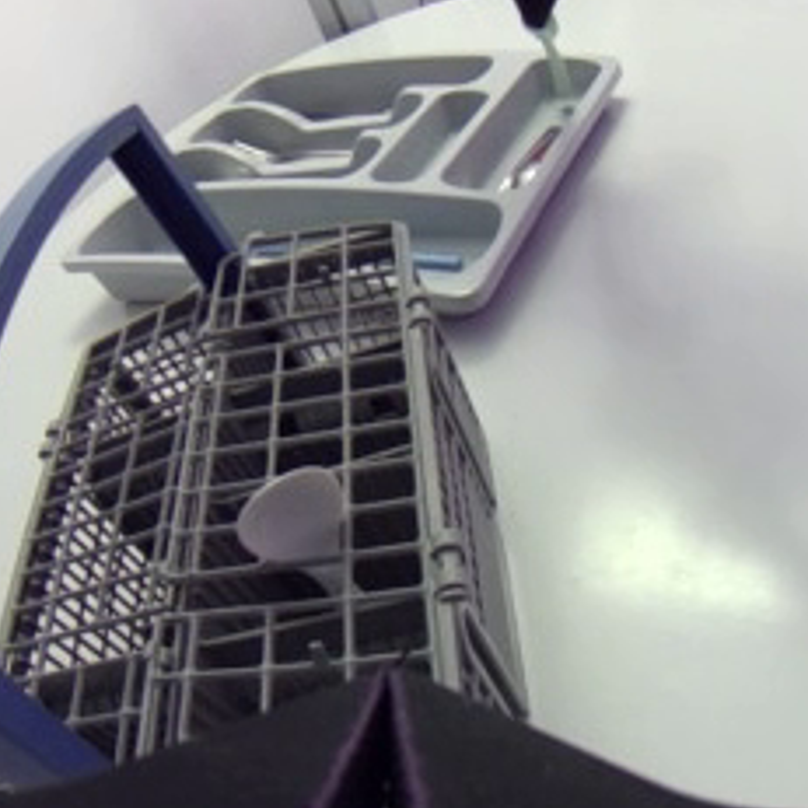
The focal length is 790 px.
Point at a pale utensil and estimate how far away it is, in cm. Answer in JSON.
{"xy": [299, 519], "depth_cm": 21.1}
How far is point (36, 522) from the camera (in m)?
0.257
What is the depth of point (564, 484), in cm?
34.0
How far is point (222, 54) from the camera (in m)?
1.003
